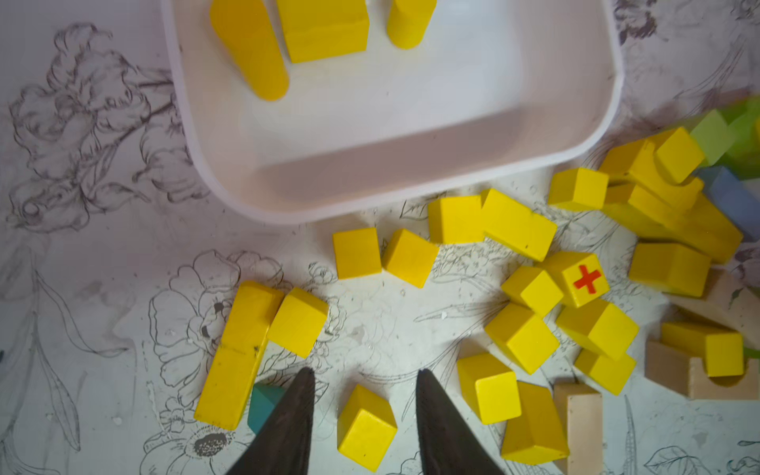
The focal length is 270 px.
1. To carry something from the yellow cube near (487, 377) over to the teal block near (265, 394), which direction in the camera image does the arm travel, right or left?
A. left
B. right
A
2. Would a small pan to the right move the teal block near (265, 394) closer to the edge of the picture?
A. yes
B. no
A
